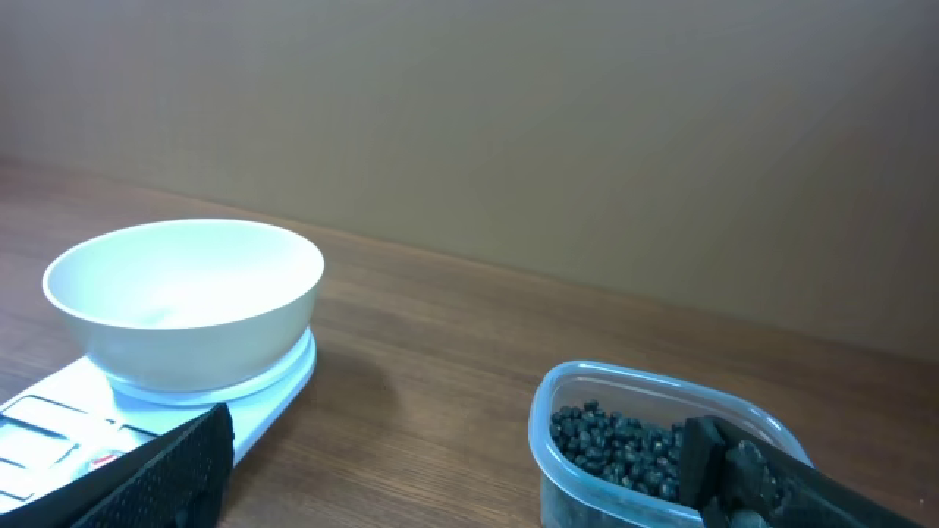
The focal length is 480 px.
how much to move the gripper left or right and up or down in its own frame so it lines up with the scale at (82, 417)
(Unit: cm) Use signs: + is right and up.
(-24.1, -14.0)
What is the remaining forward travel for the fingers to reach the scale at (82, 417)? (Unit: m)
0.155
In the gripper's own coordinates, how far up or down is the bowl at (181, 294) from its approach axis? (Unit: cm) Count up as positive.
-11.2
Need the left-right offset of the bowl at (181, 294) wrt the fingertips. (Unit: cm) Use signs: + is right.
-23.3
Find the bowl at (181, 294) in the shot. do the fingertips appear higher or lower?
lower
